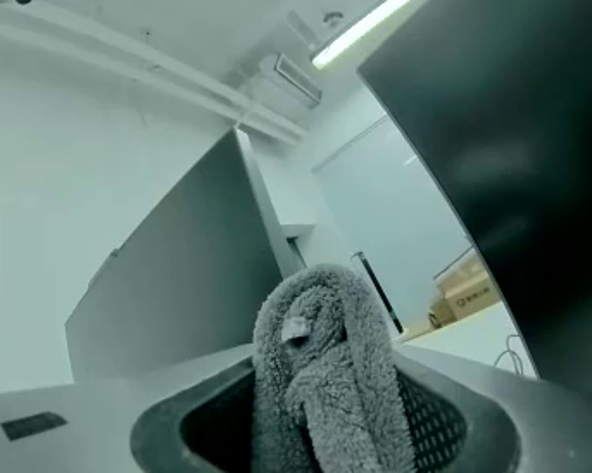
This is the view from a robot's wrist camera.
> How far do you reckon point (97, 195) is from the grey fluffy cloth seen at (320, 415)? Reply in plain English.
The estimated distance from the grey fluffy cloth seen at (320, 415) to point (97, 195) is 1.65 m.
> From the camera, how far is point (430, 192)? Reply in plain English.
The camera sees point (430, 192) at a depth of 2.33 m.
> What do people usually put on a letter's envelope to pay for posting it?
A postage stamp.
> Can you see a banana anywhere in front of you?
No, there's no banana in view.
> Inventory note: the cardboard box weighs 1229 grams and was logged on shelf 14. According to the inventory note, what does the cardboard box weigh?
The note says the cardboard box weighs 1229 grams.
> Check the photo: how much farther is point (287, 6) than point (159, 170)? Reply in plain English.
The depth of point (287, 6) exceeds that of point (159, 170) by 0.38 m.
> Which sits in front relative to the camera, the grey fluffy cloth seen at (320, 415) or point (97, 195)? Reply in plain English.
When the grey fluffy cloth seen at (320, 415) and point (97, 195) are compared by distance to the camera, the closer is the grey fluffy cloth seen at (320, 415).
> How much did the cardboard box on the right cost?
Can't tell from the photo.
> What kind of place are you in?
I'm in an indoor room with pale walls and a strip light on the ceiling, perhaps an office or lab.
